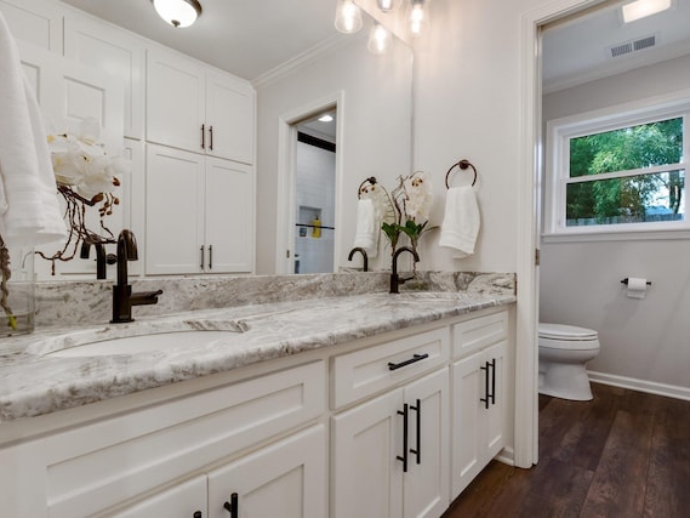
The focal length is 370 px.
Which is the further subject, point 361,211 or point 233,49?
point 361,211

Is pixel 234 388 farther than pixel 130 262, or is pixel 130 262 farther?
pixel 130 262

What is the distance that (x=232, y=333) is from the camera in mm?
990

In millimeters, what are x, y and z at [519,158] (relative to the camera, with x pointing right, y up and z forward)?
(794, 457, 1652)

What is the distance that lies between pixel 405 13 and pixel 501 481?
2384 millimetres

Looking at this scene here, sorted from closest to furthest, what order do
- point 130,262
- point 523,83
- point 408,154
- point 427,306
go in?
point 130,262 → point 427,306 → point 523,83 → point 408,154

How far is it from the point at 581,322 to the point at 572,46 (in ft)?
6.56

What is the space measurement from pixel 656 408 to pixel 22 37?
3352 millimetres

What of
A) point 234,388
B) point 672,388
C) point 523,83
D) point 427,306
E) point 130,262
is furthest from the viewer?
point 672,388

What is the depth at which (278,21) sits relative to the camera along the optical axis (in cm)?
141

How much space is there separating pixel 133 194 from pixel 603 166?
3264 millimetres

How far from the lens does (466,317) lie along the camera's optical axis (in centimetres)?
134

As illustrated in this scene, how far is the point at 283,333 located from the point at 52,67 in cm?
84

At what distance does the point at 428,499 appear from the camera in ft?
3.79

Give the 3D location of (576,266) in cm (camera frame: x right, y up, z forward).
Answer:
(183, -6, 285)

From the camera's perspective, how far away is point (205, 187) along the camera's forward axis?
117 cm

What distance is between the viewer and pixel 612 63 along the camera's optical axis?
2.65 m

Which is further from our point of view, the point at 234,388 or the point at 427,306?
the point at 427,306

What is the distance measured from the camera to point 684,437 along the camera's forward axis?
1868 mm

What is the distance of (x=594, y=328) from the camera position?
2.76 metres

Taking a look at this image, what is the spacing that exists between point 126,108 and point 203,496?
0.97 metres

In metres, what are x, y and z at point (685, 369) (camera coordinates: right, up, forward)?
(2.27, -0.73, 2.39)

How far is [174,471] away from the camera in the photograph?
22.7 inches
